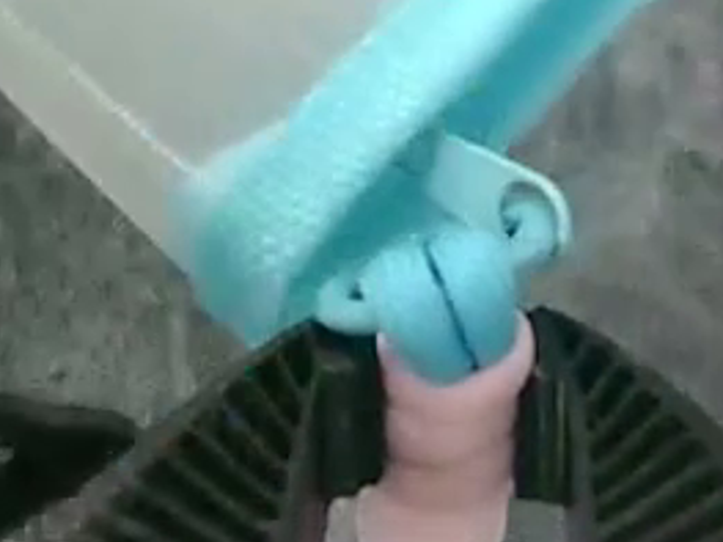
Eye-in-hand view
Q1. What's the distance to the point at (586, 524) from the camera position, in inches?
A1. 3.9

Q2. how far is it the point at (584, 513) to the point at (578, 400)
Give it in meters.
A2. 0.014

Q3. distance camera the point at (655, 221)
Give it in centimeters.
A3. 20.1

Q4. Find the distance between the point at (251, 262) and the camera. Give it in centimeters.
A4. 11.9

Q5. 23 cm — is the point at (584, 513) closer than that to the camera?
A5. Yes

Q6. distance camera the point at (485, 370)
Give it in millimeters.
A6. 118

